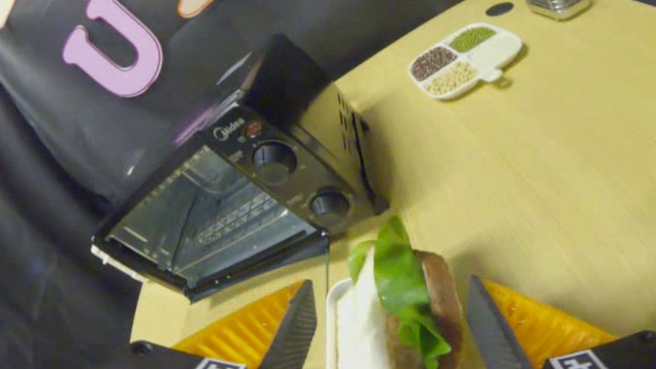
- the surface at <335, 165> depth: 28 centimeters.
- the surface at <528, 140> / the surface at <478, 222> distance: 11 centimeters.
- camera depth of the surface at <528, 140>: 27 centimeters.
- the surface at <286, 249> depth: 36 centimeters.
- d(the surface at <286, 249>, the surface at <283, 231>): 2 centimeters.
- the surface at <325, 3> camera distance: 59 centimeters.
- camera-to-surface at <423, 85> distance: 43 centimeters.
